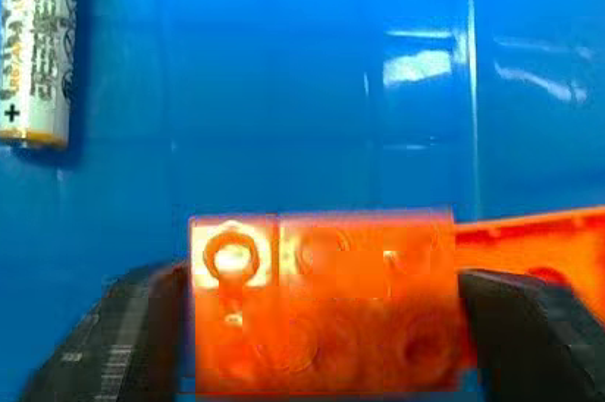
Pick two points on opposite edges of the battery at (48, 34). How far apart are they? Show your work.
Physical size: about 1.5 cm
Endpoints: (1, 32), (75, 36)
Apparent size = sqrt((75 - 1)^2 + (36 - 32)^2) = 74 px
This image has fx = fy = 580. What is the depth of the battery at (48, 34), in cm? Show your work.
Distance from the camera = focal length * physical size / apparent size = 580 * 1.5 / 74 = 11.8 cm
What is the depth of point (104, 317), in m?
0.078
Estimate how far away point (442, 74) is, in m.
0.155
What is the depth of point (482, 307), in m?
0.100
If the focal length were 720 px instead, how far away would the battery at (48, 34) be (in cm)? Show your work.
Distance from the camera = focal length * physical size / apparent size = 720 * 1.5 / 74 = 14.6 cm
